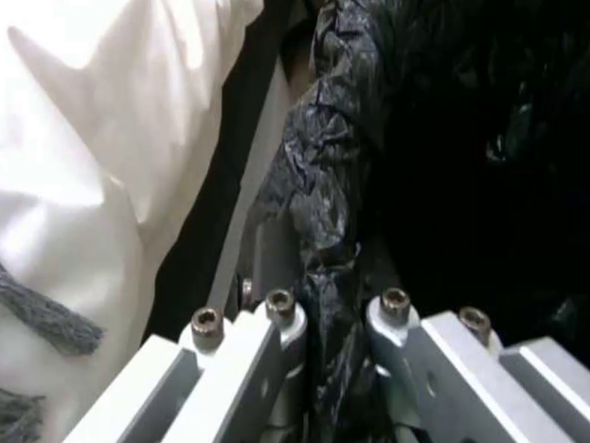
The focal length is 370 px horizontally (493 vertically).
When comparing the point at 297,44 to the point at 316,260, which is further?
the point at 297,44

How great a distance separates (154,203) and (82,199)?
8.0 centimetres

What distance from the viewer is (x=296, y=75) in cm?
122.4

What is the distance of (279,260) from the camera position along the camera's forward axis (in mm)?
110

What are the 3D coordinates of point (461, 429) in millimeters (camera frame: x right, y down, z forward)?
(33, 31, 75)

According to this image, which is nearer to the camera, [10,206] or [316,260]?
[316,260]

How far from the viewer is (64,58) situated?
24.9 centimetres

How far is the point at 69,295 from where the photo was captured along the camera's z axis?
0.211 meters

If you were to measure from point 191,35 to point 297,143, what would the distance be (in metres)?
0.321

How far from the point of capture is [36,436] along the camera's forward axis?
0.184 meters

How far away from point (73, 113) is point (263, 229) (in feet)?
0.672

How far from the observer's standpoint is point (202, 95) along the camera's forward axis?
385mm

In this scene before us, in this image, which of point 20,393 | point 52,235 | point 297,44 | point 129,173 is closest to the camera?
point 20,393

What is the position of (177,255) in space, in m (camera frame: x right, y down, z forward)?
(-0.130, 0.028, 0.398)

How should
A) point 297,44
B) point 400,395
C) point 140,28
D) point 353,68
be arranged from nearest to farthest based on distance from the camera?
point 400,395 → point 353,68 → point 140,28 → point 297,44

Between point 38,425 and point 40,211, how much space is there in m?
0.089

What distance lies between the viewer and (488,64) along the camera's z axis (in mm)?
163

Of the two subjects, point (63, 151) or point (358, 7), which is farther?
point (63, 151)

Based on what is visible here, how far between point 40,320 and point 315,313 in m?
0.171

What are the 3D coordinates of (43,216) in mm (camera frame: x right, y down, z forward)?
(-149, -2, 208)

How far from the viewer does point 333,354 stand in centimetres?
9.6

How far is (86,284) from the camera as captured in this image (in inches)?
8.74

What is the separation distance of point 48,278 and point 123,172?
94 millimetres
